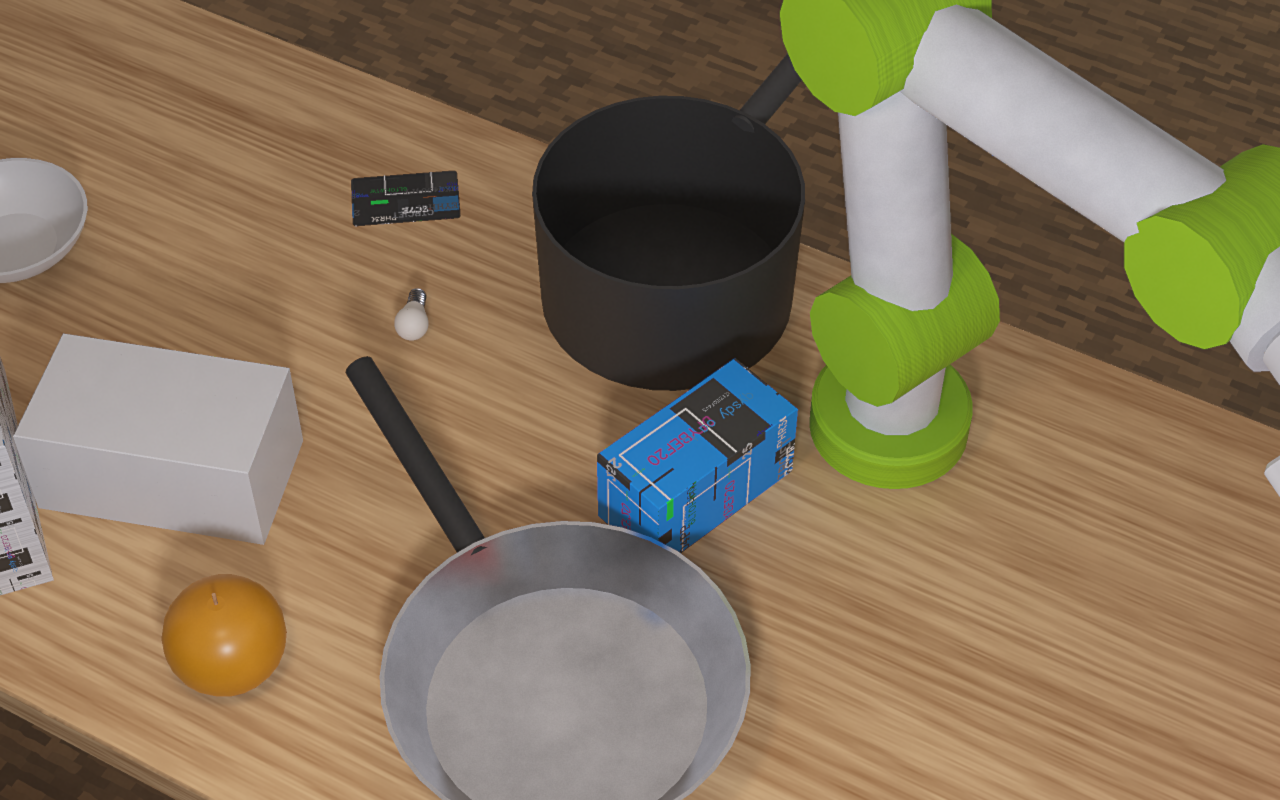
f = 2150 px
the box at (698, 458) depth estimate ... 1.5 m
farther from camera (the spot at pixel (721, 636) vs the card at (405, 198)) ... the card at (405, 198)
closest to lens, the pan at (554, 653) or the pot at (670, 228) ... the pan
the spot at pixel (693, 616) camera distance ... 1.4 m
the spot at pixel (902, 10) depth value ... 1.3 m
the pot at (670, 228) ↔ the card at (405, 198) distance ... 0.2 m
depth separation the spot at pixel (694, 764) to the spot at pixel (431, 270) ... 0.3 m
